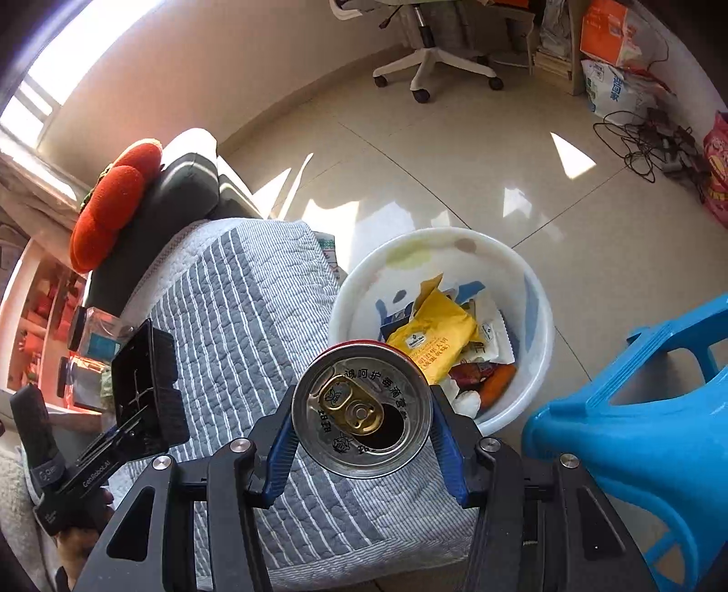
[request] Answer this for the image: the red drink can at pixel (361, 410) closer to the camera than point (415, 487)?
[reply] Yes
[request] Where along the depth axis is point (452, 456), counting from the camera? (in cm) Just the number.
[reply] 7.6
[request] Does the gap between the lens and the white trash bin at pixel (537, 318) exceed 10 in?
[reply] No
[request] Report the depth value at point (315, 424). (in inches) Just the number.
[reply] 3.8
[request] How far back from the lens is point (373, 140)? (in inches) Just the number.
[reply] 31.9
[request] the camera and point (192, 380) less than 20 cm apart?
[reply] No
